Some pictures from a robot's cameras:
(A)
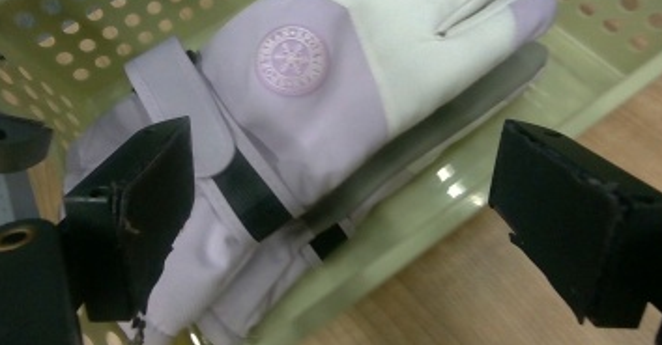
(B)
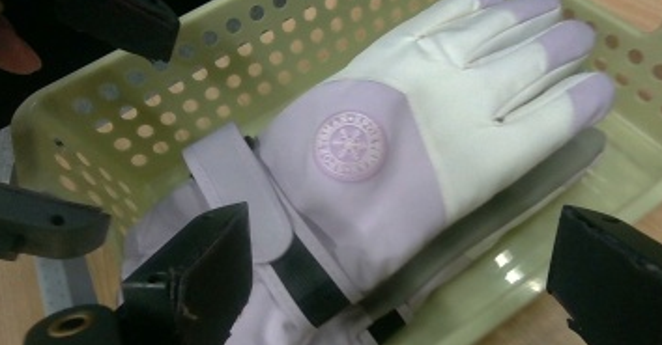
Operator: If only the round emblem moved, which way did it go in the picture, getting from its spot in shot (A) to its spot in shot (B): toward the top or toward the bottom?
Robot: toward the bottom
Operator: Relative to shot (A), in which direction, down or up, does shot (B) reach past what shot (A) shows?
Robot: up
